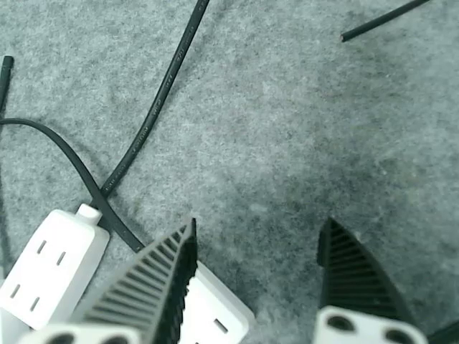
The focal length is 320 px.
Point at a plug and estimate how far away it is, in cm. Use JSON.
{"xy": [45, 284], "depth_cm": 14.6}
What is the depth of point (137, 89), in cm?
18.2
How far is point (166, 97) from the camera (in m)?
0.18
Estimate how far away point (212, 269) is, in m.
0.15
